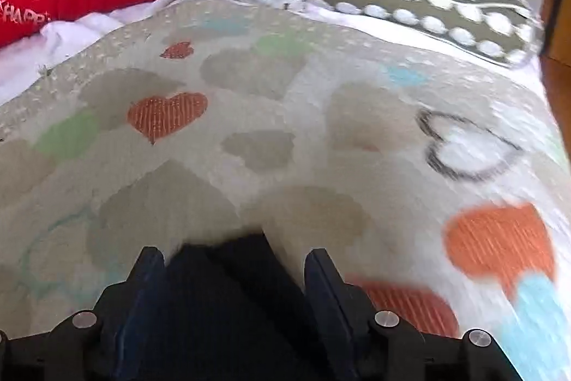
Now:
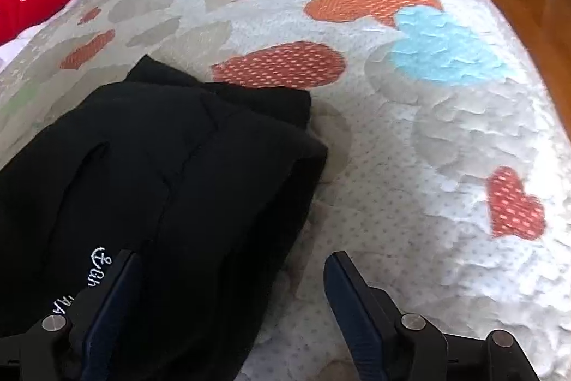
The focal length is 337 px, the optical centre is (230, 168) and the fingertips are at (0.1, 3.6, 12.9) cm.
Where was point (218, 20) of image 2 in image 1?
[346, 190]
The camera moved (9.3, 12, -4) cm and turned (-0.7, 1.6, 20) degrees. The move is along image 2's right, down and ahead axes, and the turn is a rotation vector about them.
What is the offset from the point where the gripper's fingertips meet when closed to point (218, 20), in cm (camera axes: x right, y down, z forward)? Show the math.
Match in image 1: (346, 190)
Lens distortion: too large to triangulate
Depth by eye ≈ 29.8 cm
Right of the camera ≈ -1.2 cm
Down from the camera ≈ -14.1 cm
From the fingertips = (right, down, depth) - fingertips = (-1.2, -14.1, 29.8) - (0.1, 3.6, 12.9) = (-1.3, -17.7, 16.9) cm
If I closed now, would that point be between the fingertips? no
